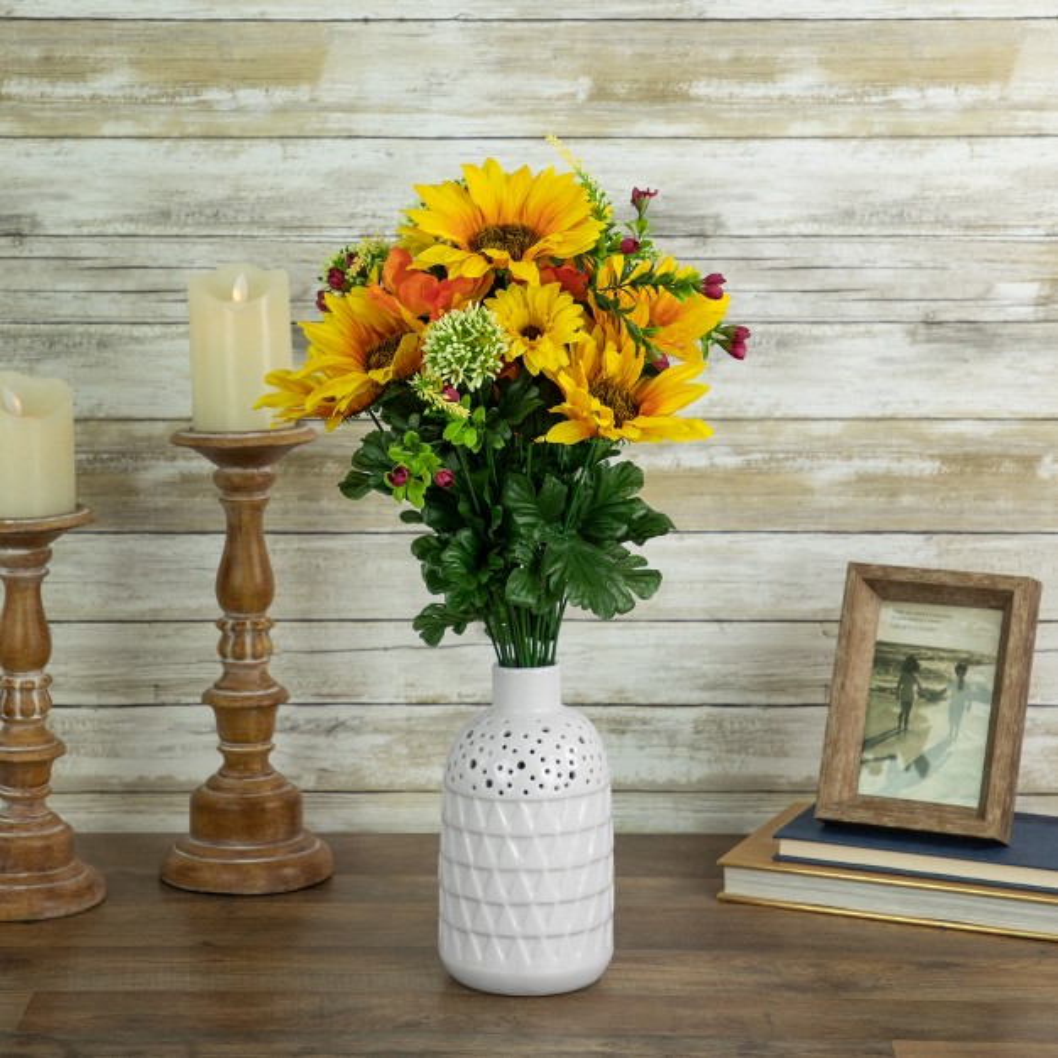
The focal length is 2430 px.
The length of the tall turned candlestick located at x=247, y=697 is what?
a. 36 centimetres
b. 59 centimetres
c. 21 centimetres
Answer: a. 36 centimetres
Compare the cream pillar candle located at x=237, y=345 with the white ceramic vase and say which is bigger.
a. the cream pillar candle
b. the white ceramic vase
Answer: b. the white ceramic vase
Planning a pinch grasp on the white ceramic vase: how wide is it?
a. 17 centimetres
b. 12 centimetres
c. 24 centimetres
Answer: b. 12 centimetres
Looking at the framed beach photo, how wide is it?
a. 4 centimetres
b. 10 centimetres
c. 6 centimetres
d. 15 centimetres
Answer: d. 15 centimetres
